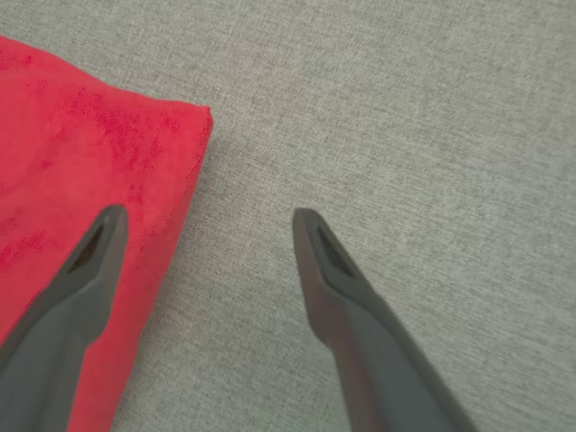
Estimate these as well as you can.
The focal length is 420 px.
Quick one: the point at (15, 306) or the point at (131, 413), which is farther out from the camera?
point at (131, 413)
Tell me: the point at (182, 210) or the point at (460, 43), which is nearer the camera?
point at (182, 210)
Is it the case that the point at (500, 373) is closer to the camera than the point at (54, 326)?
Nope
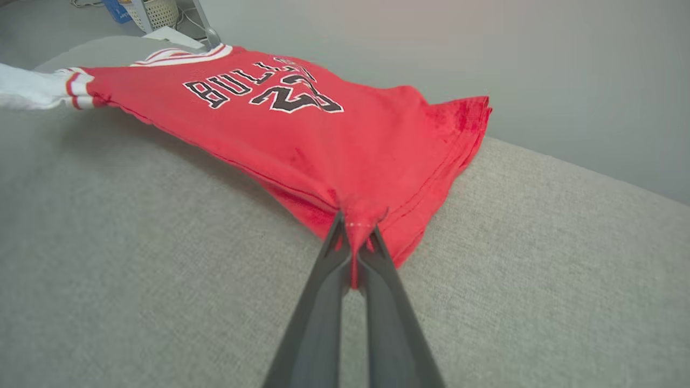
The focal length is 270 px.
Quick one: the garment seen at (302, 135) or the point at (112, 29), which is farther out from the camera?
point at (112, 29)
Tell me: the point at (340, 33) or the point at (80, 85), which is nearer the camera?
point at (80, 85)
Is it the case that the point at (220, 365) is closer to the camera than the point at (614, 256)?
Yep
